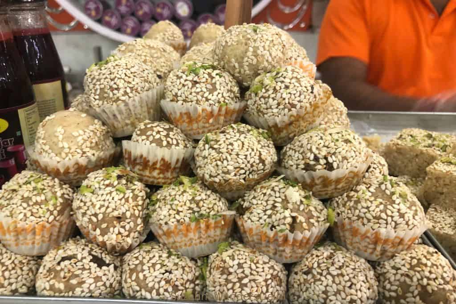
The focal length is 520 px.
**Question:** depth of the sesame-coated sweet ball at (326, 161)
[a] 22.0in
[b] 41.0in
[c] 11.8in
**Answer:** c

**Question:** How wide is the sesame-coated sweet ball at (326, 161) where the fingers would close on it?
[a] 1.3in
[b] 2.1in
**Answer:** b

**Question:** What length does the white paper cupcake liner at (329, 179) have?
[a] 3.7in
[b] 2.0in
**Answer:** b

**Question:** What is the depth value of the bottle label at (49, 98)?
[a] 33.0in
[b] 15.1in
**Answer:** b

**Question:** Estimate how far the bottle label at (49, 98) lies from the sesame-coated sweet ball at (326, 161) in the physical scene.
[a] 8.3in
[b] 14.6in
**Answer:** a

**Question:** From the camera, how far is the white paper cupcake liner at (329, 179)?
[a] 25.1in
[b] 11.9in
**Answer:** b

